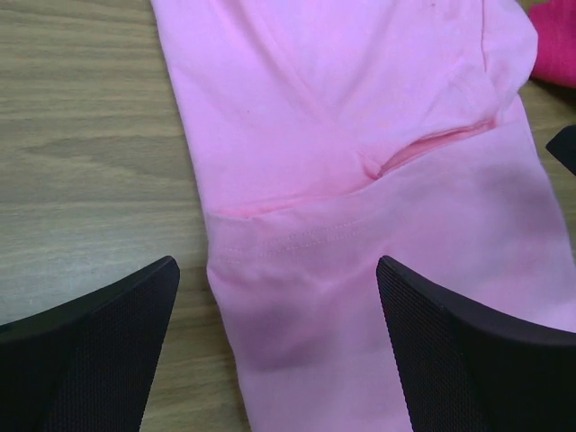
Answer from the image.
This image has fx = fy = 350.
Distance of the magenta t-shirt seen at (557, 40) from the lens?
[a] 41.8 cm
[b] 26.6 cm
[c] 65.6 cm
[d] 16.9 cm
b
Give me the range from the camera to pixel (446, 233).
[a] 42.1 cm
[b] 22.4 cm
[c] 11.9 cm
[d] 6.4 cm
b
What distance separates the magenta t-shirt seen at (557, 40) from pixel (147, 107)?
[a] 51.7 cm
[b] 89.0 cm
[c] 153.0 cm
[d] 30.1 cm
d
